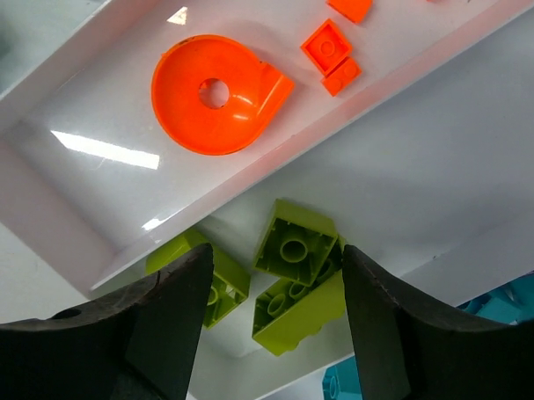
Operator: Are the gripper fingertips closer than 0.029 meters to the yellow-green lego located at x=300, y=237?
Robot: Yes
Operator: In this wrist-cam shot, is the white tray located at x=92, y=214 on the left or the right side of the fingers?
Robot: Left
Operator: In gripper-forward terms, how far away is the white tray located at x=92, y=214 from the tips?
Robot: 0.030 meters
